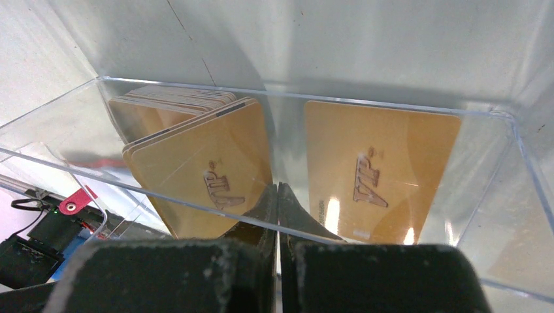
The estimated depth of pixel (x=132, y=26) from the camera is 11.7 cm.
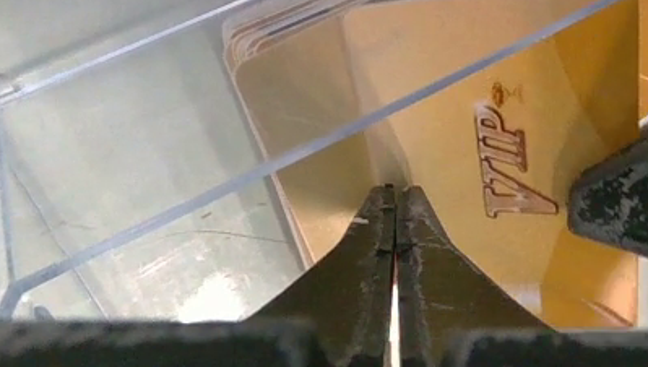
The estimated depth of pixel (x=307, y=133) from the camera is 13.7 cm.
